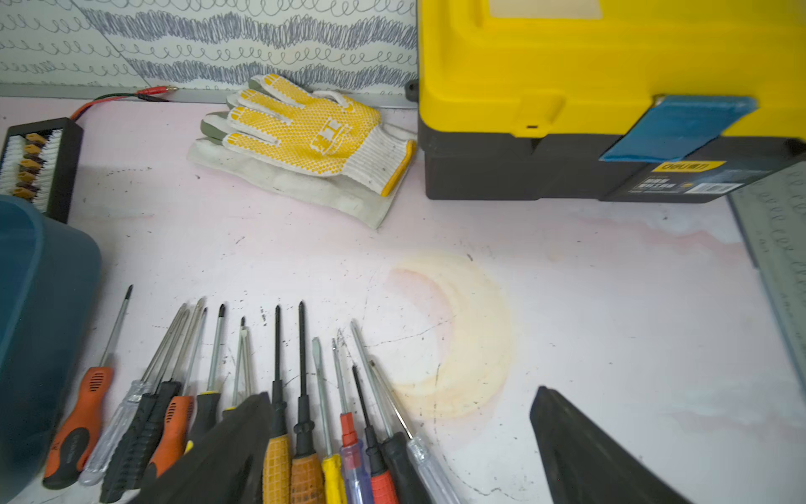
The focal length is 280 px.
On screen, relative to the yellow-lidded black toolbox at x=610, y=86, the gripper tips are lower.
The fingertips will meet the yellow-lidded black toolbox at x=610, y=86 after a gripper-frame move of 13.1 cm right, 9.3 cm up and 13.8 cm forward.
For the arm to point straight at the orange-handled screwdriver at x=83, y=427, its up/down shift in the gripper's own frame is 14.5 cm down.
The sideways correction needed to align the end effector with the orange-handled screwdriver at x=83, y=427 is 26.8 cm left.
